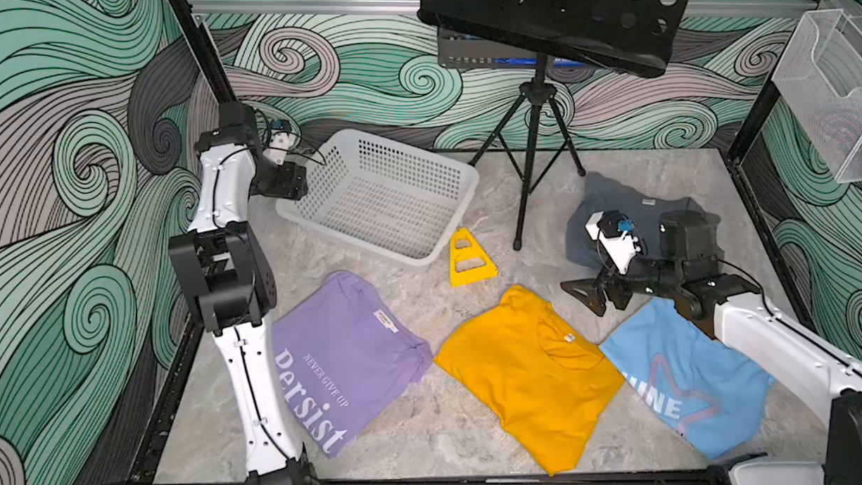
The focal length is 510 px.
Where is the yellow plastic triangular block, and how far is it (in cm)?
(470, 264), 102.6 cm
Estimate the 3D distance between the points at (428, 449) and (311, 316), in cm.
32.5
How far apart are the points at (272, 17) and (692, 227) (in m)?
0.860
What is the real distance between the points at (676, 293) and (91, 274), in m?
0.831
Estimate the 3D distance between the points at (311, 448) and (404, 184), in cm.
55.1
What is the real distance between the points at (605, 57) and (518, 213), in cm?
36.6
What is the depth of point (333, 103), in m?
1.183
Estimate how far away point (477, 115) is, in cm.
120.9
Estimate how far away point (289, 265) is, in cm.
102.9
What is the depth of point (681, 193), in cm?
116.2
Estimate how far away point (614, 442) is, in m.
0.820
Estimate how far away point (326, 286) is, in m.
0.992
